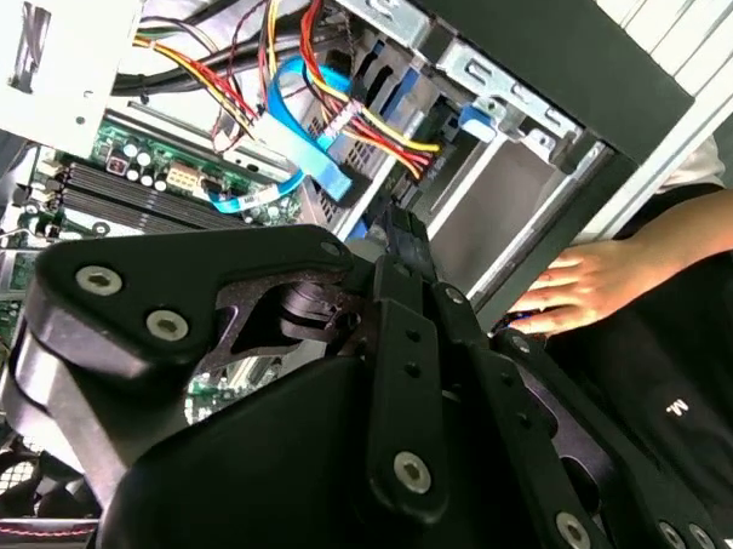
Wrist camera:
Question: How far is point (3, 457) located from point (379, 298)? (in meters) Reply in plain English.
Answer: It's about 0.366 m.

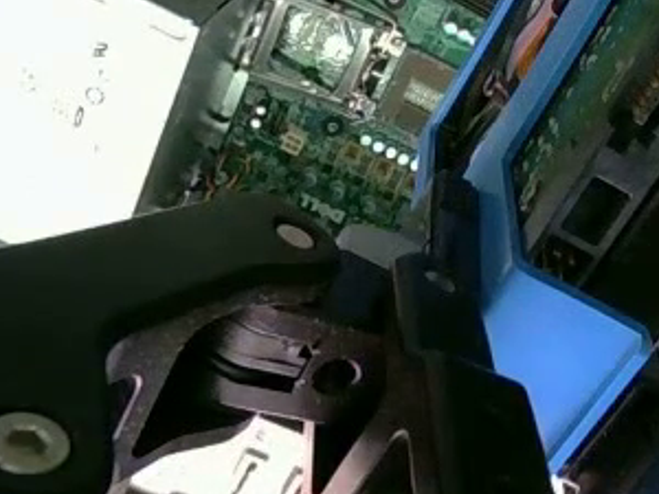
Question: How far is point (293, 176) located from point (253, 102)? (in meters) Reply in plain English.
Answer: It's about 0.044 m.

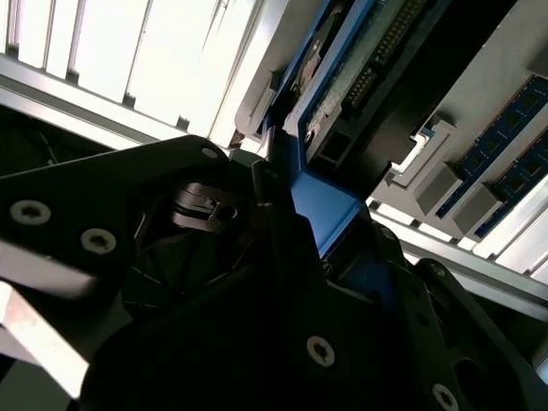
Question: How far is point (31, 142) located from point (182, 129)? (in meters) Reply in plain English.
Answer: It's about 1.164 m.

